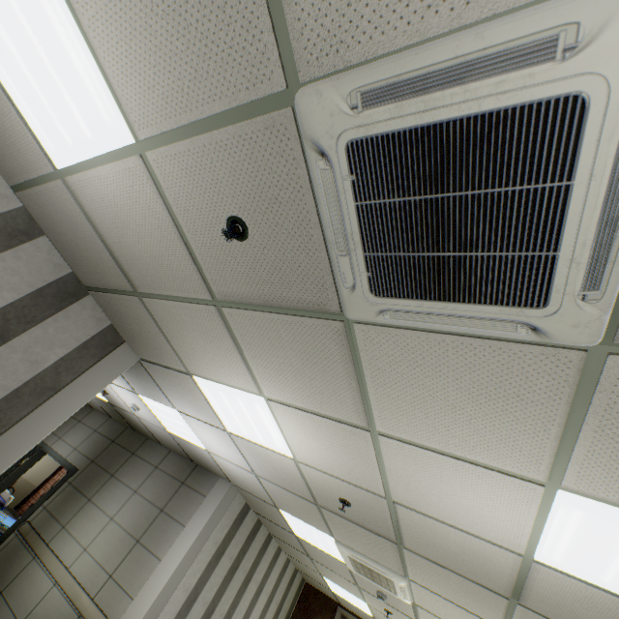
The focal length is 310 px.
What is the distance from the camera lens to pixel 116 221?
2.16 m

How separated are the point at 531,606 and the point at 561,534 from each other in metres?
1.45

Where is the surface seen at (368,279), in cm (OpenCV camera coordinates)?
(26, -13, 135)

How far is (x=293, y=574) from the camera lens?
294 inches

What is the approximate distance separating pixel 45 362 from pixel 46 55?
2607 mm

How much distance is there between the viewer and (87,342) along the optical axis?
3289 mm

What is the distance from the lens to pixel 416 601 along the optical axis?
4.19 meters

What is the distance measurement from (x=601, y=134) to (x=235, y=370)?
2522 millimetres

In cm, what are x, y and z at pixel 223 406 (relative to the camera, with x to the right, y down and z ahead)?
(-92, 104, 332)

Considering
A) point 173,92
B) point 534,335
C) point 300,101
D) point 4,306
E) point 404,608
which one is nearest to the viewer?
point 300,101

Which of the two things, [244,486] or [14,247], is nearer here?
[14,247]

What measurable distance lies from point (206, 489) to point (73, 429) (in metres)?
4.51

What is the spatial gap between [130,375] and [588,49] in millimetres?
5107

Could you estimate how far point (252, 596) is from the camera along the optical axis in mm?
6168

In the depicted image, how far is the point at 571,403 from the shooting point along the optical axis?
1.32 metres

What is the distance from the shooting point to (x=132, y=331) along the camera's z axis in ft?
10.8

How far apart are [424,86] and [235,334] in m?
1.85

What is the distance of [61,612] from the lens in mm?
4406

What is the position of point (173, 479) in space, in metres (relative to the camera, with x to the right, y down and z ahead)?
(-2.51, 3.13, 5.71)

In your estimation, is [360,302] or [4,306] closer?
[360,302]

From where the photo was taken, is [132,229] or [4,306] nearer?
[132,229]

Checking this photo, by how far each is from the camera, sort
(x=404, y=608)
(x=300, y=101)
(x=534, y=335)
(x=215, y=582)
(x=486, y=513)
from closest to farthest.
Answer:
(x=300, y=101), (x=534, y=335), (x=486, y=513), (x=404, y=608), (x=215, y=582)

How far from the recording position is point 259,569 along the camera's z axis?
6.28 m
